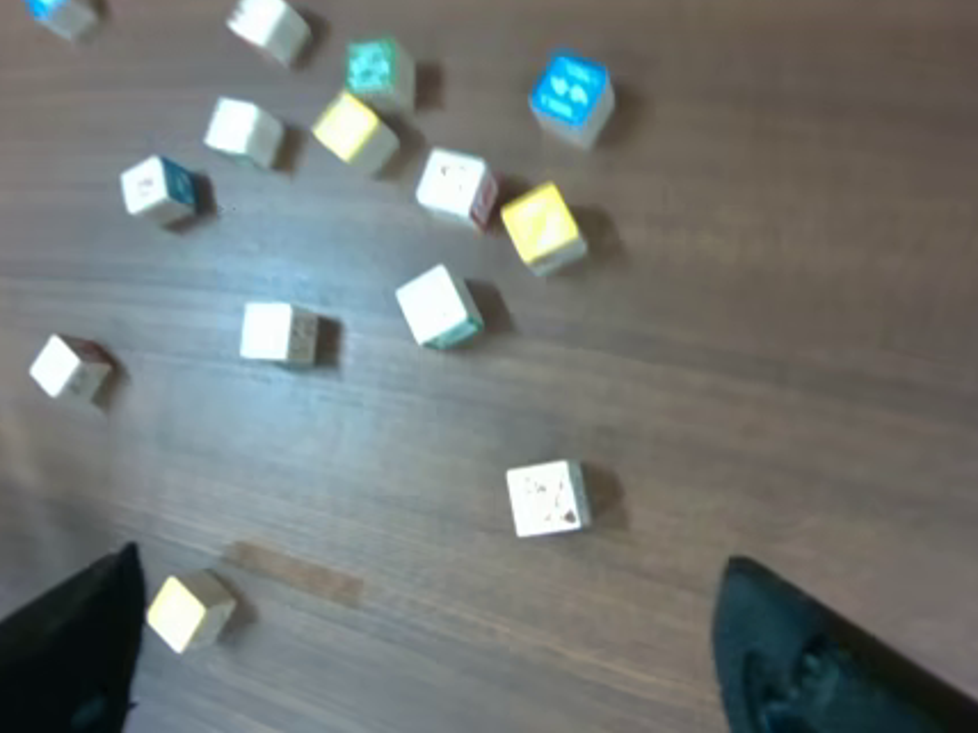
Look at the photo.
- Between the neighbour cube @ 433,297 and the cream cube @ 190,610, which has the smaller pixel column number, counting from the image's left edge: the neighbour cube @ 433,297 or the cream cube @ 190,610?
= the cream cube
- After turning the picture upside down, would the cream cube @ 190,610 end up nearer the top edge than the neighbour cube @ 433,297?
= yes
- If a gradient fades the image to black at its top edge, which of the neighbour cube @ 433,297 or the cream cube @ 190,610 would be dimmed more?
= the neighbour cube
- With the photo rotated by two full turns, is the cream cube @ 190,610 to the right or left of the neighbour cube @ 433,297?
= left
